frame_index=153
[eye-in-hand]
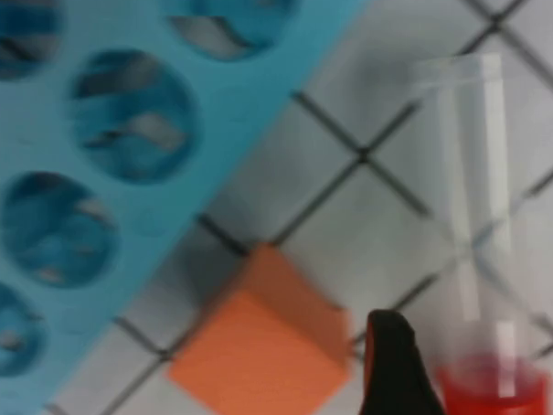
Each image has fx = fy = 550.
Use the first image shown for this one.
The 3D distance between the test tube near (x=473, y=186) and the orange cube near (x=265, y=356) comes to 8.3cm.
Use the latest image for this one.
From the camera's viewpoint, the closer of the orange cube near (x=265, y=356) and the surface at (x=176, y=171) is the surface at (x=176, y=171).
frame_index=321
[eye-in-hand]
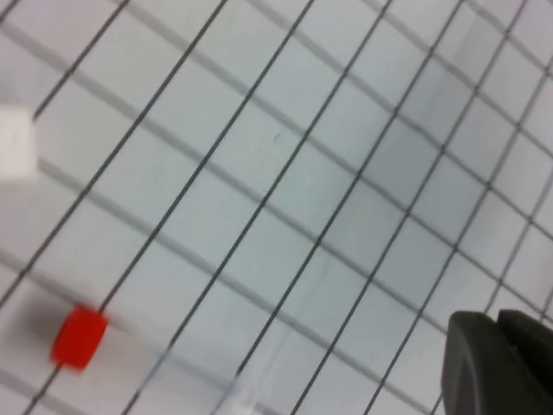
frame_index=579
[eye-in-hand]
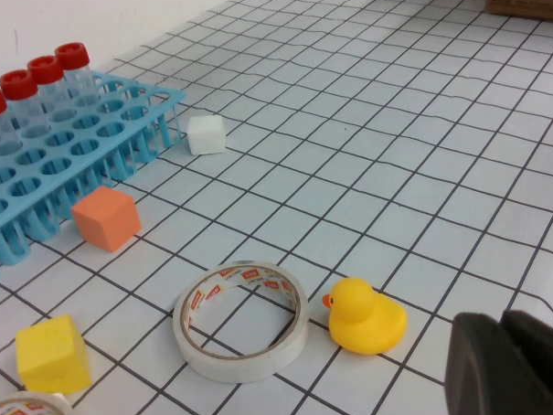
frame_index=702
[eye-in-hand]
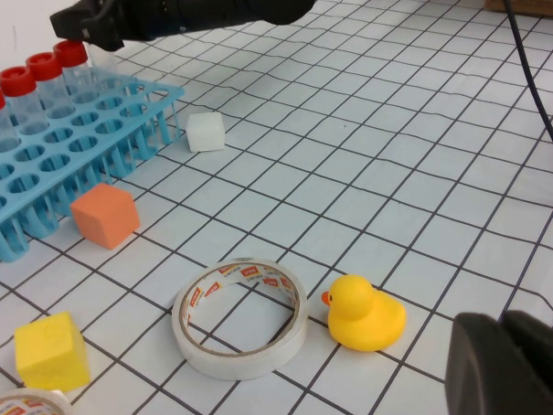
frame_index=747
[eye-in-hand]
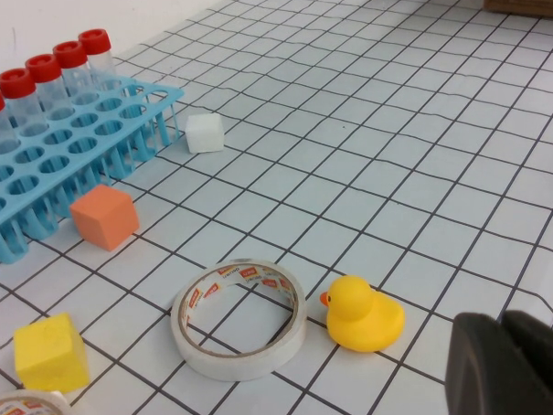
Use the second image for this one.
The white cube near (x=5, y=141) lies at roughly 26.3cm from the camera.
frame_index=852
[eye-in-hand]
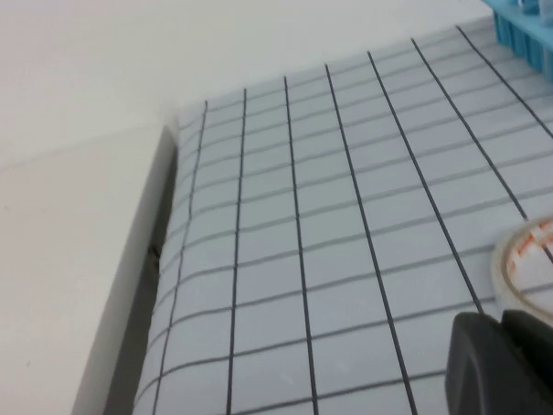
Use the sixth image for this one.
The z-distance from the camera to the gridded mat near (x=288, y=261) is 40.1cm.
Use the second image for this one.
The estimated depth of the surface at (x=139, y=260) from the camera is 30.3cm.
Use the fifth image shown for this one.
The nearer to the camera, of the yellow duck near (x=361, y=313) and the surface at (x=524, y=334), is the surface at (x=524, y=334).
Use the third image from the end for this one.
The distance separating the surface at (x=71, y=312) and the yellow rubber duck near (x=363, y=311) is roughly 21.4cm.
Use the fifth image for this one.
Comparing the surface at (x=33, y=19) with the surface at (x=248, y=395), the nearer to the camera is the surface at (x=248, y=395).
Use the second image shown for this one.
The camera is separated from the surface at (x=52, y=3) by 30.9cm.
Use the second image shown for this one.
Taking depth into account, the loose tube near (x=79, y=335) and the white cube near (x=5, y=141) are 10.1cm apart.
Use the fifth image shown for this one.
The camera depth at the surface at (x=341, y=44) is 77.8cm.
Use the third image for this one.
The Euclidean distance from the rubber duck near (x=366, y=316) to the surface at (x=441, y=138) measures 27.1cm.
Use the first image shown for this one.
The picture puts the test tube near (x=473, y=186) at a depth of 17.6cm.
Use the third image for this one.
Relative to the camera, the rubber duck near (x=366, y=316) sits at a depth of 35.8cm.
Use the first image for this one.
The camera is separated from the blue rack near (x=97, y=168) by 13.7cm.
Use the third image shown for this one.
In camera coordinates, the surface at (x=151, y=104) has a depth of 56.2cm.
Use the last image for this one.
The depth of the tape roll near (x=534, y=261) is 32.7cm.
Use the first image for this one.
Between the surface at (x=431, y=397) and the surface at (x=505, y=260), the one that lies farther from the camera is the surface at (x=505, y=260).
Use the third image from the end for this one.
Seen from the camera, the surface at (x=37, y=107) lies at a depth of 51.8cm.
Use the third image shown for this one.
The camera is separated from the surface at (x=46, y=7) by 70.8cm.
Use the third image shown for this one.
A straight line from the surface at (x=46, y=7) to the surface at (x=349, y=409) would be 62.6cm long.
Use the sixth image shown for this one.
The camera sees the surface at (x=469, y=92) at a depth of 52.2cm.
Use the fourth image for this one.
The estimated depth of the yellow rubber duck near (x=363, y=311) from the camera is 35.7cm.
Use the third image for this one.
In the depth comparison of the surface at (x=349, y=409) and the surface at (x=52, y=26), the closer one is the surface at (x=349, y=409).
